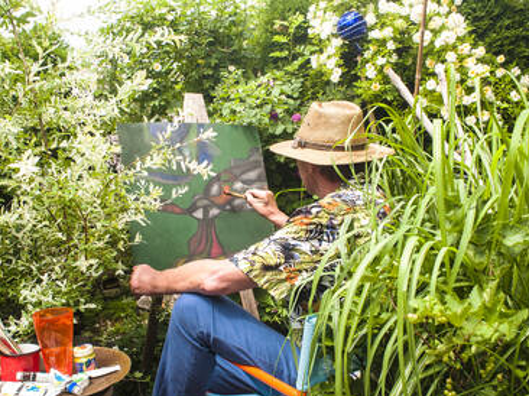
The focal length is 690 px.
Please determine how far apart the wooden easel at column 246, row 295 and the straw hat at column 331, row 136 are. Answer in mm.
Roughly 703 mm in a straight line.
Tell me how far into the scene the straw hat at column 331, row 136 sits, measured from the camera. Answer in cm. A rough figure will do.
Looks like 208 cm.
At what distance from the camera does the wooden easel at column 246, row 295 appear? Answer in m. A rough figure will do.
2.48 m, roughly.
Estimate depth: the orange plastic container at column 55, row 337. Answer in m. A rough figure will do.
I'd say 1.54 m.
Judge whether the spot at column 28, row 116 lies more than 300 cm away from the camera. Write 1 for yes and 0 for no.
0
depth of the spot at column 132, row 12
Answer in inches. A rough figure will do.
Estimated at 111 in.
